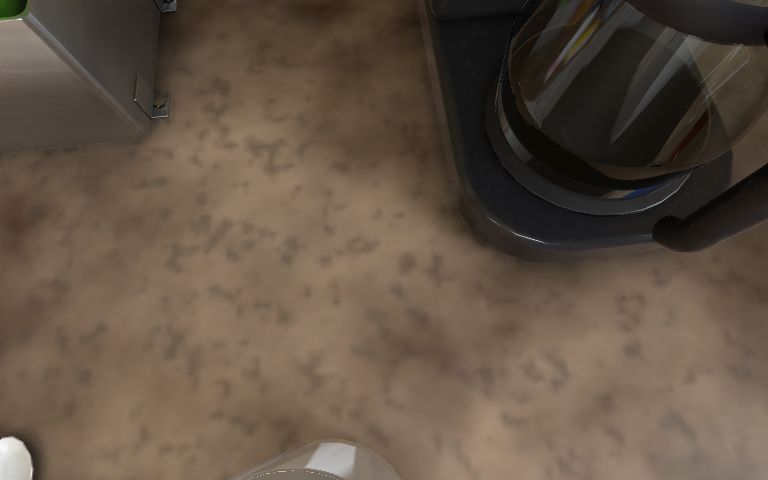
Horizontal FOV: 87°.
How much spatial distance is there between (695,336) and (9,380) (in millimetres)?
429

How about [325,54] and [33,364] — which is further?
[325,54]

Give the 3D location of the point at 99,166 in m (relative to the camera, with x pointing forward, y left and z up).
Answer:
(0.304, 0.213, 0.055)

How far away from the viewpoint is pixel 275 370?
9.95 inches

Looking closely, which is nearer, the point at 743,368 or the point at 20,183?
the point at 743,368

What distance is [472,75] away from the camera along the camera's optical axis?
280 millimetres

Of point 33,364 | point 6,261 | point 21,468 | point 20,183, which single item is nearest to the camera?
point 21,468

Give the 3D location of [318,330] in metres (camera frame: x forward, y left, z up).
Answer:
(0.260, 0.042, -0.058)

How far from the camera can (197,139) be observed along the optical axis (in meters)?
0.310

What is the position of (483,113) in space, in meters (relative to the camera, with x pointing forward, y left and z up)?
(0.268, -0.065, 0.083)

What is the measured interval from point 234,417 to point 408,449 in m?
0.105

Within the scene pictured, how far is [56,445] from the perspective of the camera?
241 mm

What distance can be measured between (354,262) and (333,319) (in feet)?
0.132

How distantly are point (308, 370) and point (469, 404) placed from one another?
0.100 metres

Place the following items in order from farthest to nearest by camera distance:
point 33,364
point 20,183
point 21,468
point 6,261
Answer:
point 20,183 > point 6,261 > point 33,364 > point 21,468

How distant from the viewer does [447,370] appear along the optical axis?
251mm

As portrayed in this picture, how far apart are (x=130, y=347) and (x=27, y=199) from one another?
0.470 feet

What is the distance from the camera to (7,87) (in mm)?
248

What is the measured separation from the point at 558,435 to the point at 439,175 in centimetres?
18.2

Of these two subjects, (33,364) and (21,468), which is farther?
(33,364)

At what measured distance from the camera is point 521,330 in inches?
10.14

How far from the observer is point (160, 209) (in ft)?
0.956

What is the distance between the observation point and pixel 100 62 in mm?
262
